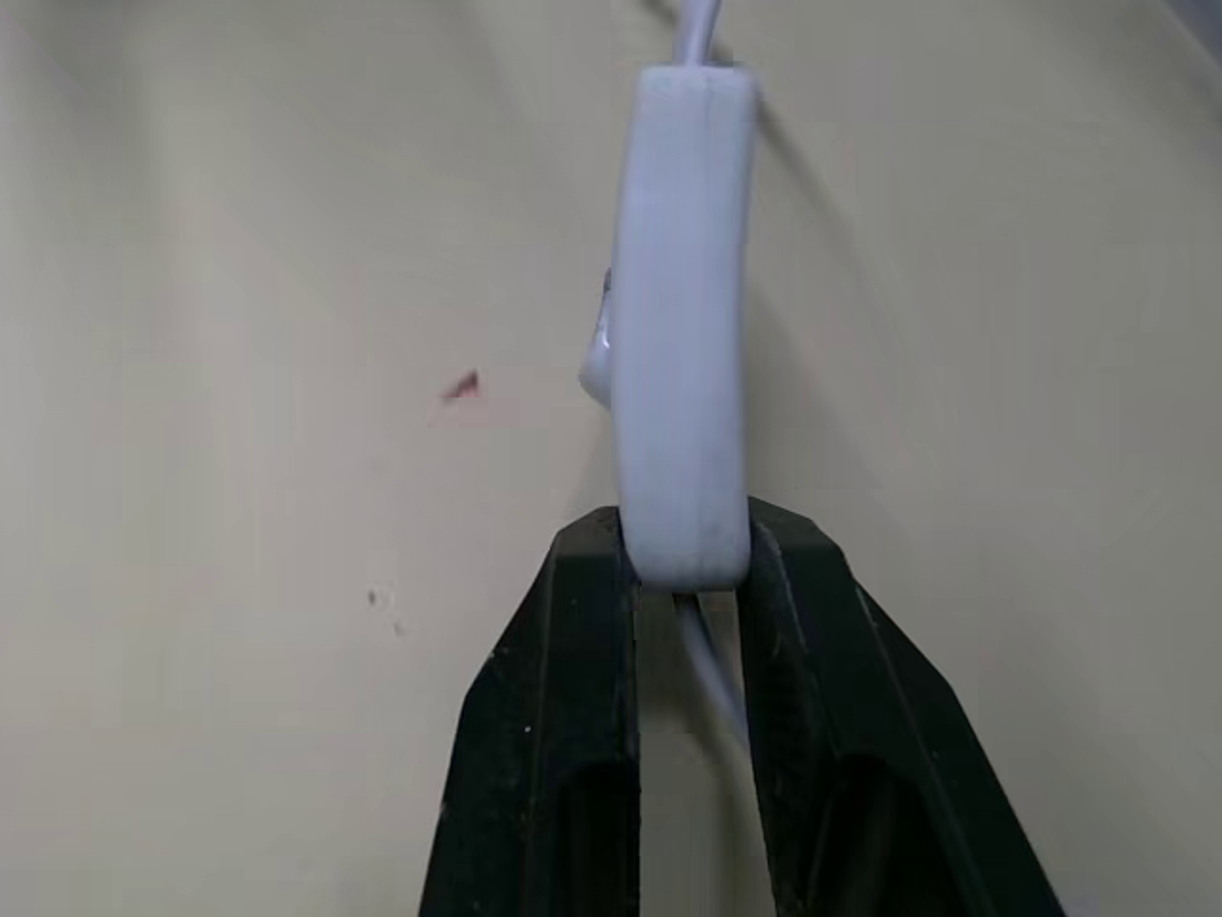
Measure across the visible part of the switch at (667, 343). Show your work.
Physical size ≈ 5.8 cm
Opposite edges: (663, 587), (672, 63)
Size in the image = √((672 − 663)² + (587 − 63)²) = 524 px
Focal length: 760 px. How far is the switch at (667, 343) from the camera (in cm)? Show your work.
Distance = focal length × physical size / size in the image = 760 × 5.8 / 524 = 8.4 cm
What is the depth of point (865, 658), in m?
0.066
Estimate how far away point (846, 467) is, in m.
0.118
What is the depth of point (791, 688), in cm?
6.7
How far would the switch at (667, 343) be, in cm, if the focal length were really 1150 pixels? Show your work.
Distance = focal length × physical size / size in the image = 1150 × 5.8 / 524 = 12.7 cm
